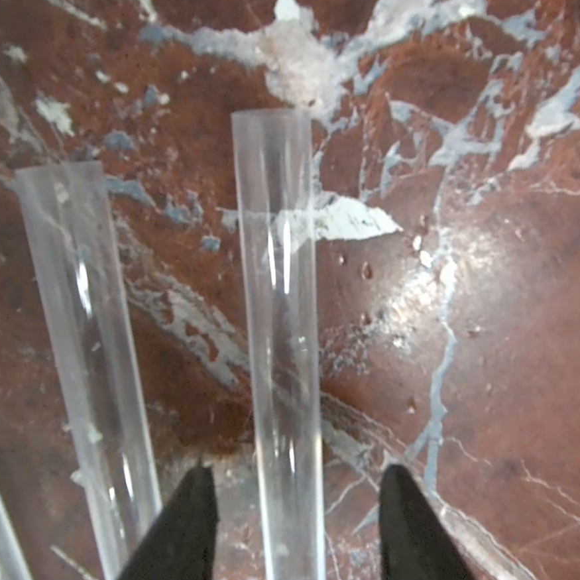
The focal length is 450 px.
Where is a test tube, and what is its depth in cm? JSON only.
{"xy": [268, 133], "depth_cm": 9.4}
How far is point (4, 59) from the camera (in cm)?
8.9
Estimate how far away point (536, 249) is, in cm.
10.2
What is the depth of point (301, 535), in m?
0.113
